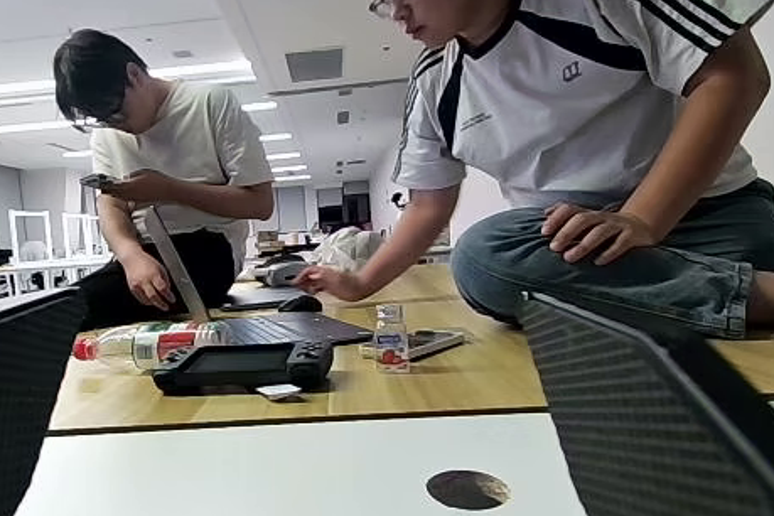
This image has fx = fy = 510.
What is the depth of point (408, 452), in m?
0.385
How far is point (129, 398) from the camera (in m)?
0.574
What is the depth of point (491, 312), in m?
0.801
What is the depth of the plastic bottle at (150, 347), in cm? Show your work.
Actual size ≈ 6.5 cm
Opposite edges: (150, 322), (150, 370)
Size in the image = 370 − 322 = 48 px
Depth = focal length × actual size ÷ size in the image = 510 × 6.5 ÷ 48 = 69.1 cm
